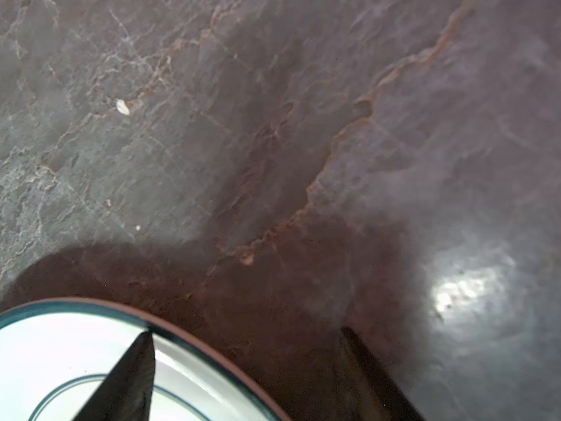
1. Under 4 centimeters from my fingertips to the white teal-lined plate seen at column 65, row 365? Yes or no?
No
